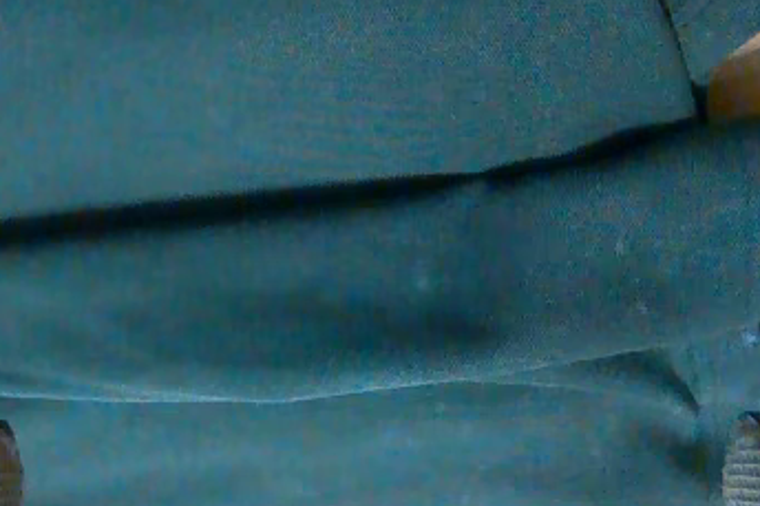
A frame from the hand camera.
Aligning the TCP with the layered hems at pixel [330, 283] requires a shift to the left.
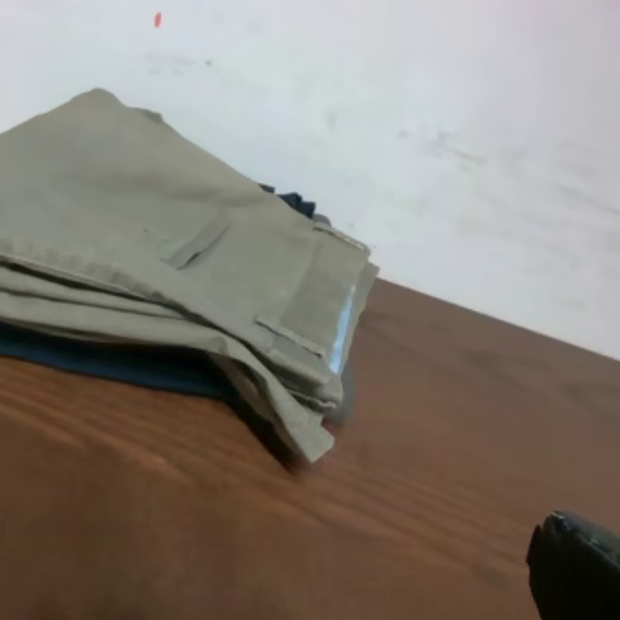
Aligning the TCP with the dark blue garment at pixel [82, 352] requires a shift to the left.
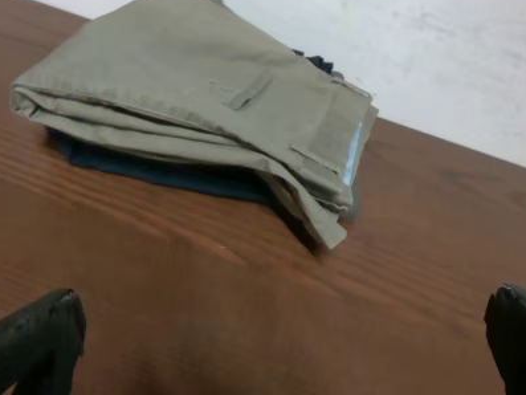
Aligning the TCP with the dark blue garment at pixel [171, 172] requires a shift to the left.
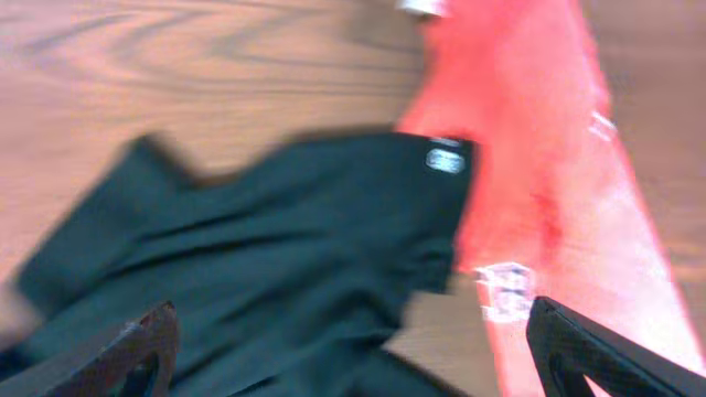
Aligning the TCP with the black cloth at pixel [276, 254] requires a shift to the left.
